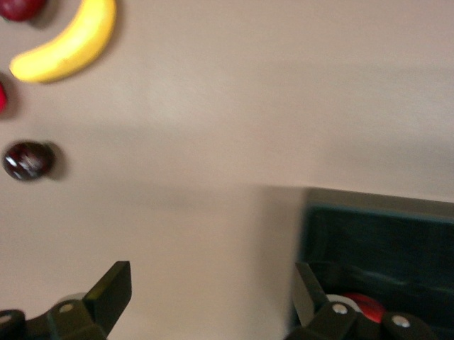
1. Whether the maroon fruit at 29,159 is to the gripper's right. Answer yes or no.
no
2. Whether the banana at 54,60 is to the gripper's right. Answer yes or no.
no
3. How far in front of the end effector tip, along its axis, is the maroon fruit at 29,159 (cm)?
22.1 centimeters more.
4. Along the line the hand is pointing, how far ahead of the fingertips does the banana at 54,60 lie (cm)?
I'd say 20.7 centimeters.
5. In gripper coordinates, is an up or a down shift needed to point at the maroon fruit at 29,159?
You'd move up.
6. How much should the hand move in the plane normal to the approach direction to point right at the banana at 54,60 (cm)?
You'd move 21.8 centimeters to the left and 19.1 centimeters up.
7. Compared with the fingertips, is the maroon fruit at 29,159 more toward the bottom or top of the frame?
The maroon fruit at 29,159 is nearer the top of the frame than the fingertips.
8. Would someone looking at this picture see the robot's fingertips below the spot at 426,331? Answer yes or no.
No.
